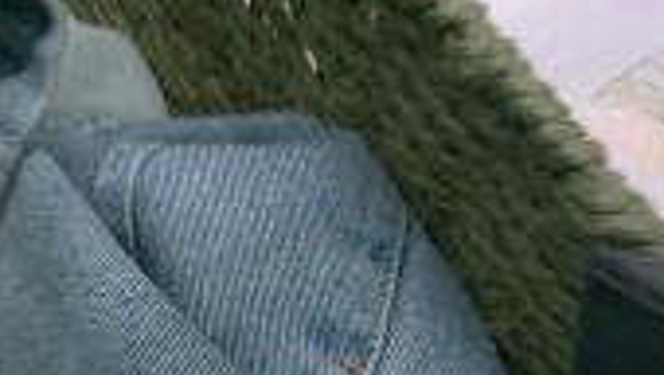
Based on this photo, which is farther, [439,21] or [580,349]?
[439,21]

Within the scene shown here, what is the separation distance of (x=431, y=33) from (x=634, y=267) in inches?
2.05

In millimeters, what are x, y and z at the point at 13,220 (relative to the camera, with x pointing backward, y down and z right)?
(-151, 6, -59)

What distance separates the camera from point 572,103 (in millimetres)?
262

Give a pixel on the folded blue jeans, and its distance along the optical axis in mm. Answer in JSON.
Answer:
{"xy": [212, 357], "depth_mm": 132}

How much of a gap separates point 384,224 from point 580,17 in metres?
0.142

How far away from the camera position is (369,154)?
171mm

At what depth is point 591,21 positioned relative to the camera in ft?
0.900

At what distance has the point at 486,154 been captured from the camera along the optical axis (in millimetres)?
136

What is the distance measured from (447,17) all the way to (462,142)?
0.071 ft

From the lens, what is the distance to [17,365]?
0.470 ft

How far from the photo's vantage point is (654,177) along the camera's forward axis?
10.10 inches

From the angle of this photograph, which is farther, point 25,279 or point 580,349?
point 25,279

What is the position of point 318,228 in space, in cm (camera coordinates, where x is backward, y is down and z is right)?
(-15.5, 0.8, -0.3)

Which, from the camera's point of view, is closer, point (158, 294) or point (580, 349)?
point (580, 349)

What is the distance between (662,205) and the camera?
0.254 m

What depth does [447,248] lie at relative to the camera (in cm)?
16.3

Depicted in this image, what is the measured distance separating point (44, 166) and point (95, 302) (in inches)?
1.34
